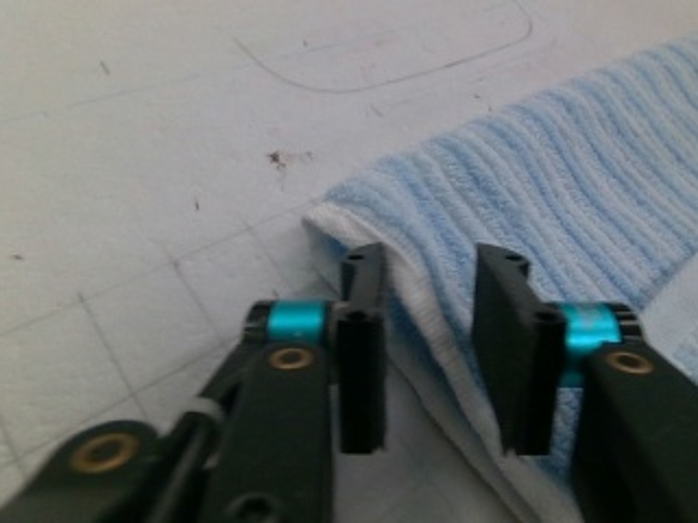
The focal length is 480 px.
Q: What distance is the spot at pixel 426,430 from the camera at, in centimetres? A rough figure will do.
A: About 10 centimetres
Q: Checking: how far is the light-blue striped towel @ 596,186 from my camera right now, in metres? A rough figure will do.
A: About 0.15 metres
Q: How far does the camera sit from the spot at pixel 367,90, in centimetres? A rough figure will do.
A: About 16 centimetres
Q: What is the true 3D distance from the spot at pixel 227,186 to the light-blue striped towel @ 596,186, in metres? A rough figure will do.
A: About 0.12 metres
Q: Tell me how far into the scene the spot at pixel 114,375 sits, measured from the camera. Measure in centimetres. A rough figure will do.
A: About 10 centimetres
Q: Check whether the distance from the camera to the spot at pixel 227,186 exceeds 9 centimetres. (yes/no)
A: Yes
